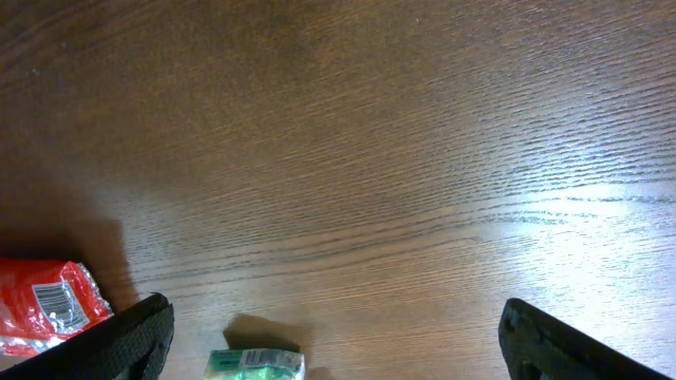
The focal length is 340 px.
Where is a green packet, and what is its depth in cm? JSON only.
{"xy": [264, 363], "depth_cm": 25.2}
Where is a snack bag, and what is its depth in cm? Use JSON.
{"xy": [53, 304], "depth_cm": 25.0}
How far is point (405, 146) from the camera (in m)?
0.18
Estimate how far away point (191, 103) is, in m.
0.18
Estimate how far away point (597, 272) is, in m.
0.20
